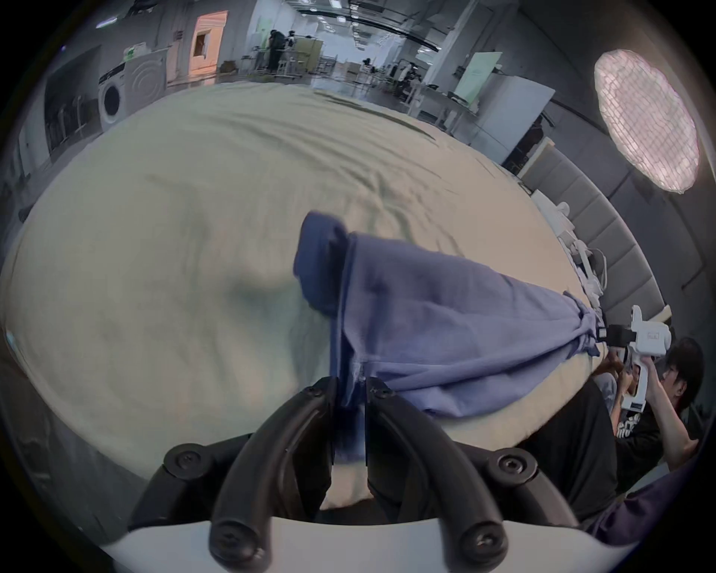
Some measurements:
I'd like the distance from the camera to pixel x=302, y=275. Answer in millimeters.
135
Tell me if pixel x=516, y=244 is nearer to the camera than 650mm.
Yes
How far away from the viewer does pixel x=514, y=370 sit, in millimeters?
165
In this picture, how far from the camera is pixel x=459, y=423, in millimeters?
134
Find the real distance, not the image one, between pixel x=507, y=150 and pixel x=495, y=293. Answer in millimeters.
3139
